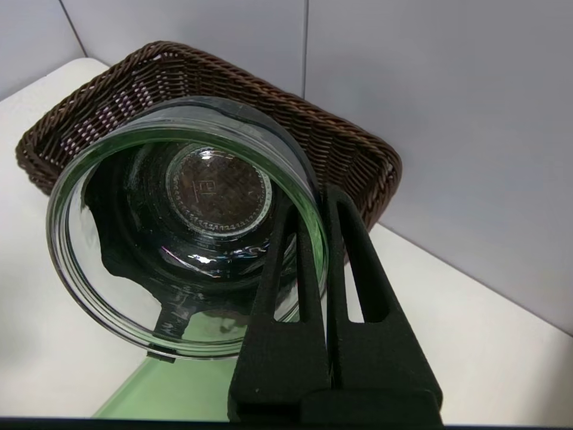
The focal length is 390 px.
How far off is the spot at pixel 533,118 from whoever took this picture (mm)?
About 243mm.

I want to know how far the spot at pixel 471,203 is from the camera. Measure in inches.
About 12.6in.

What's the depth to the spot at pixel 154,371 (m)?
About 0.319m.

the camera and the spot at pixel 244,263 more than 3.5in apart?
Yep.

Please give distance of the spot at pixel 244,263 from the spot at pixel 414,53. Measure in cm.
About 21.0cm.

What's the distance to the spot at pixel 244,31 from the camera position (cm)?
About 34.6cm.

